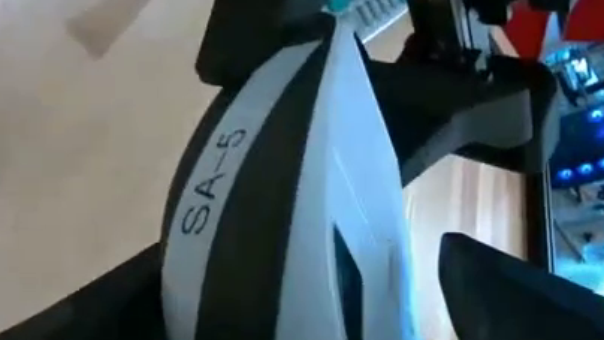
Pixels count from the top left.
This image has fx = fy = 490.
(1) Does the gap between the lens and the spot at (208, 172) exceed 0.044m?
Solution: yep
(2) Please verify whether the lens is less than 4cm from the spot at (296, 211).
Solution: nope
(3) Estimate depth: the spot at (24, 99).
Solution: about 18.2cm
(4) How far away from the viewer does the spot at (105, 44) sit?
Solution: about 21.5cm
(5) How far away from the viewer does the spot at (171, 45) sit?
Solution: about 24.4cm
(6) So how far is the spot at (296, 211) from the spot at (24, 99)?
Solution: about 15.7cm
